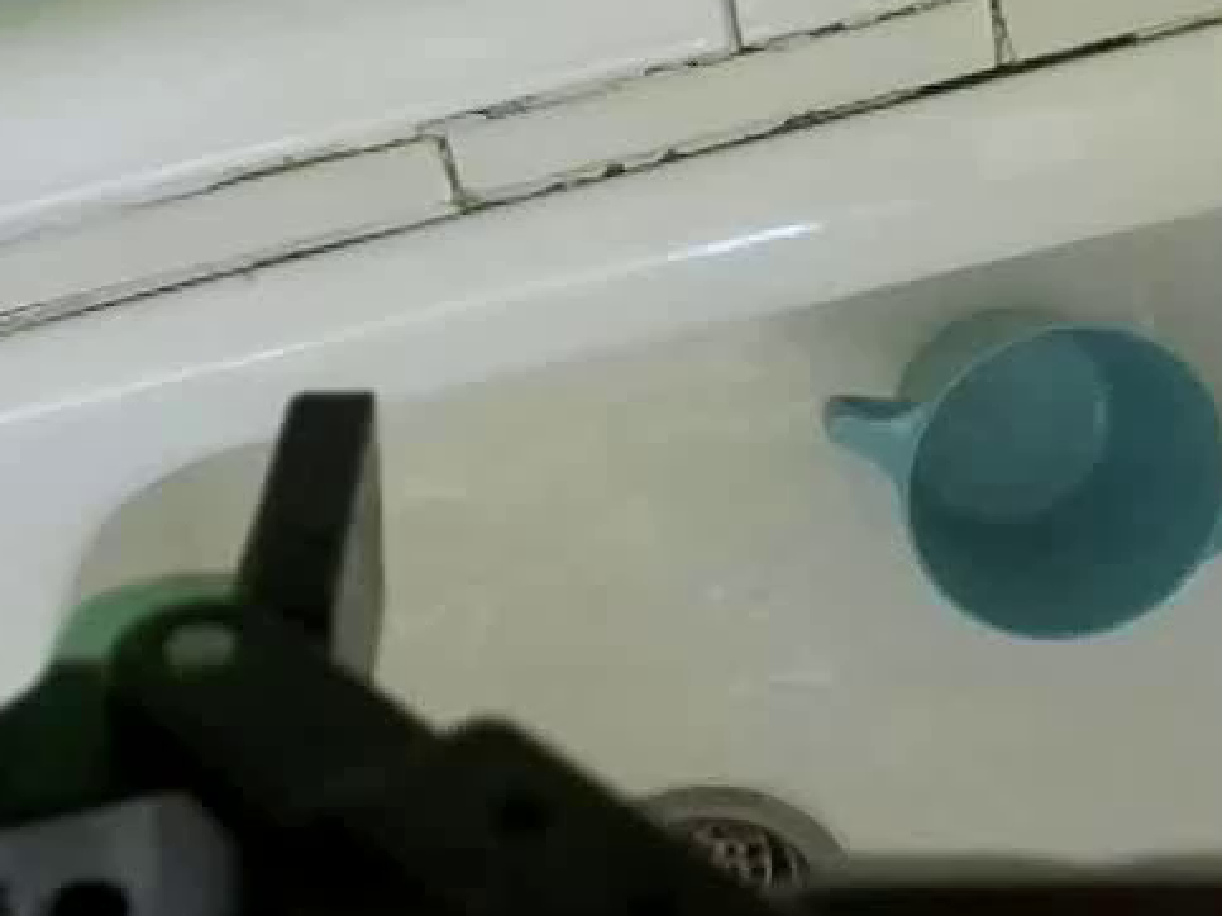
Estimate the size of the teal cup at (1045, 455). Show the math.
Real size ≈ 9.8 cm
Opposite edges: (961, 321), (1143, 613)
Size in pixels = √((1143 − 961)² + (613 − 321)²) = 344 px
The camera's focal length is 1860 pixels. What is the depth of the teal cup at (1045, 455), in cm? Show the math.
Depth = focal length × real size ÷ size in pixels = 1860 × 9.8 ÷ 344 = 53.0 cm
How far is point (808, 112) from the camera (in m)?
0.360
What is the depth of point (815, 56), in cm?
35.4
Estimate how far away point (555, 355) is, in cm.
36.6
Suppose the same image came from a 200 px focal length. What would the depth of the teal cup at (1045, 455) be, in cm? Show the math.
Depth = focal length × real size ÷ size in pixels = 200 × 9.8 ÷ 344 = 5.7 cm
